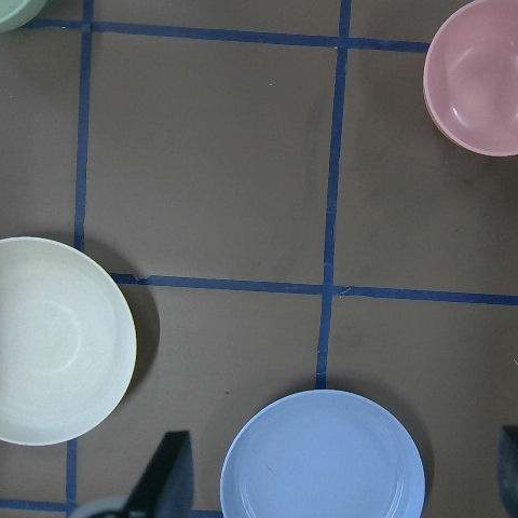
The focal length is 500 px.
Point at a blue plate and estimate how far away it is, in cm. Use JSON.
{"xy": [322, 453], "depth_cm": 50.8}
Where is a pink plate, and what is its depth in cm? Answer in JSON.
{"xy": [502, 70], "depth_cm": 47.9}
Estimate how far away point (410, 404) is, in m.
0.509
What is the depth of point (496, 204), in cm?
49.7
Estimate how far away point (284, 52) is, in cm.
48.4
